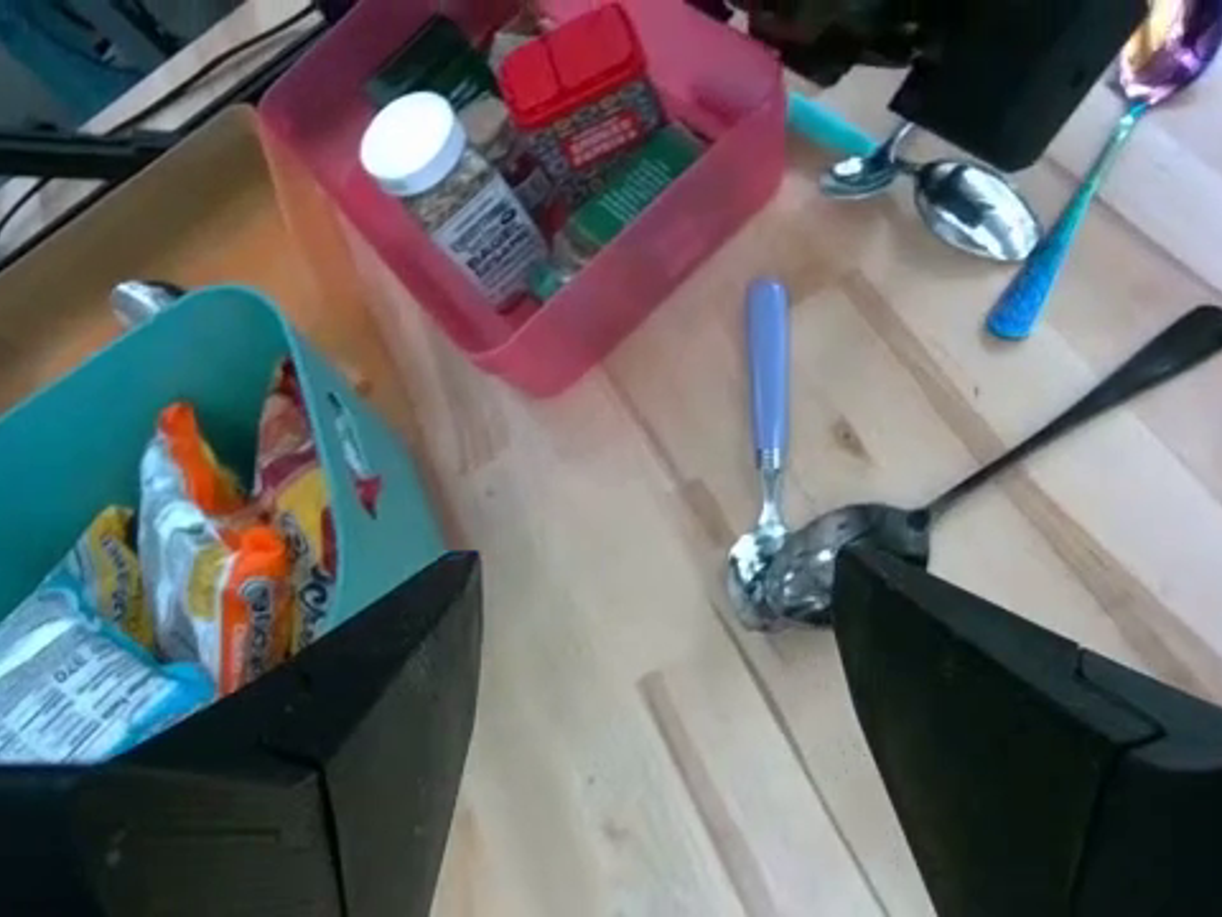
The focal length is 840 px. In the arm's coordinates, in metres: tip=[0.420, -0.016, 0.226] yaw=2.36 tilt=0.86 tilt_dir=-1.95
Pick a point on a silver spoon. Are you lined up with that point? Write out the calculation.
Silver spoon: pixel (757, 546)
Spot straight below the gripper: (884, 739)
Offset right in the image ≈ -0.039 m
Offset up in the image ≈ 0.074 m
Image right, in the arm's axes = (cos(yaw), sin(yaw)) = (cos(2.36), sin(2.36)) = (-0.710, 0.704)
Image up, in the arm's axes = (-sin(yaw), cos(yaw)) = (-0.704, -0.710)
Move = offset right * image right + offset up * image up = -0.039 * (-0.710, 0.704) + 0.074 * (-0.704, -0.710) = (-0.024, -0.080) m
Goal = tip + move = (0.420, -0.016) + (-0.024, -0.080) = (0.396, -0.096) m
Distance to move = sqrt((-0.024)^2 + (-0.080)^2) = 0.084 m
Lined up (within 0.02 m)? 0.084 >= 0.02, so no
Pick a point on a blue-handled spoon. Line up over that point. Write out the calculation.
Blue-handled spoon: pixel (1169, 52)
Spot straight below the gripper: (884, 739)
Offset right in the image ≈ 0.151 m
Offset up in the image ≈ 0.268 m
Image right, in the arm's axes = (cos(yaw), sin(yaw)) = (cos(2.36), sin(2.36)) = (-0.710, 0.704)
Image up, in the arm's axes = (-sin(yaw), cos(yaw)) = (-0.704, -0.710)
Move = offset right * image right + offset up * image up = 0.151 * (-0.710, 0.704) + 0.268 * (-0.704, -0.710) = (-0.296, -0.084) m
Goal = tip + move = (0.420, -0.016) + (-0.296, -0.084) = (0.124, -0.100) m
Distance to move = sqrt((-0.296)^2 + (-0.084)^2) = 0.308 m
Lined up to begin with (within 0.02 m)? 0.308 >= 0.02, so no
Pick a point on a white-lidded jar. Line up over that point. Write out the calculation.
White-lidded jar: pixel (428, 169)
Spot straight below the gripper: (884, 739)
Offset right in the image ≈ -0.138 m
Offset up in the image ≈ 0.217 m
Image right, in the arm's axes = (cos(yaw), sin(yaw)) = (cos(2.36), sin(2.36)) = (-0.710, 0.704)
Image up, in the arm's axes = (-sin(yaw), cos(yaw)) = (-0.704, -0.710)
Move = offset right * image right + offset up * image up = -0.138 * (-0.710, 0.704) + 0.217 * (-0.704, -0.710) = (-0.055, -0.251) m
Goal = tip + move = (0.420, -0.016) + (-0.055, -0.251) = (0.365, -0.267) m
Distance to move = sqrt((-0.055)^2 + (-0.251)^2) = 0.257 m
Lined up to begin with (within 0.02 m)? 0.257 >= 0.02, so no
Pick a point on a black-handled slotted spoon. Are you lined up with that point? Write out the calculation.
Black-handled slotted spoon: pixel (1202, 332)
Spot straight below the gripper: (884, 739)
Offset right in the image ≈ 0.136 m
Offset up in the image ≈ 0.143 m
Image right, in the arm's axes = (cos(yaw), sin(yaw)) = (cos(2.36), sin(2.36)) = (-0.710, 0.704)
Image up, in the arm's axes = (-sin(yaw), cos(yaw)) = (-0.704, -0.710)
Move = offset right * image right + offset up * image up = 0.136 * (-0.710, 0.704) + 0.143 * (-0.704, -0.710) = (-0.197, -0.006) m
Goal = tip + move = (0.420, -0.016) + (-0.197, -0.006) = (0.223, -0.022) m
Distance to move = sqrt((-0.197)^2 + (-0.006)^2) = 0.197 m
Lined up (within 0.02 m)? 0.197 >= 0.02, so no
